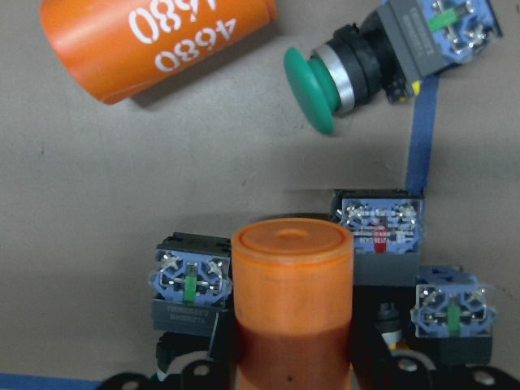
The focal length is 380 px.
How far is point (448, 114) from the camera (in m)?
0.177
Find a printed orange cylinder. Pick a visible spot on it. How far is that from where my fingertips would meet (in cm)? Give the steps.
Where the fingertips would meet: pixel (291, 331), depth ≈ 16.0 cm
Printed orange cylinder: pixel (293, 268), depth ≈ 12.4 cm
Forward = object depth - fingertip depth = 12.4 - 16.0 = -3.6 cm
Right of the fingertips ≈ -0.2 cm
Down from the fingertips ≈ -3.4 cm
Straight-line distance = √(forward² + right² + down²) = √((-3.6)² + (-0.2)² + (-3.4)²) = 5.0 cm
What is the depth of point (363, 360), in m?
0.128
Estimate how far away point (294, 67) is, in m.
0.146
